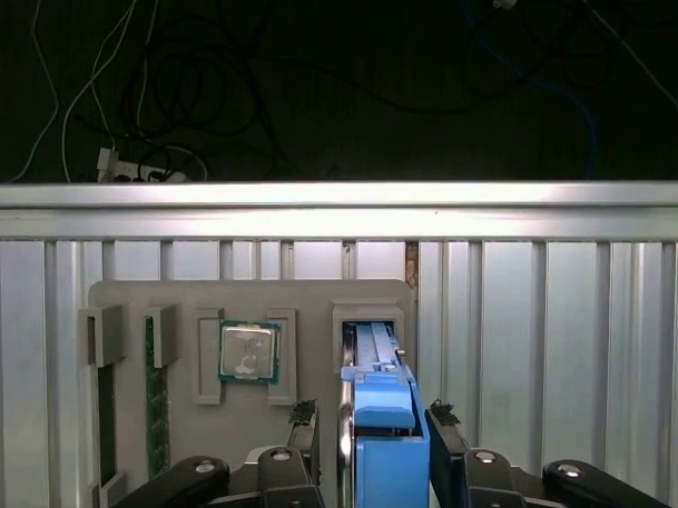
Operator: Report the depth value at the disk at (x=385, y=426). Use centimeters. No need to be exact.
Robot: 12
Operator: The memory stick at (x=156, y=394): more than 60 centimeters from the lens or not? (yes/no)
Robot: no
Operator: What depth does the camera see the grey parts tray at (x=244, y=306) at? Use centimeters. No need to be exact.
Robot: 27
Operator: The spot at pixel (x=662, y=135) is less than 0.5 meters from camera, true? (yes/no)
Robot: no
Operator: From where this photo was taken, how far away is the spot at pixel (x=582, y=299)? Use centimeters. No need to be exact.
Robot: 28
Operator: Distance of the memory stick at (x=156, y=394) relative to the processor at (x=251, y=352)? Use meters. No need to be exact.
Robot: 0.06
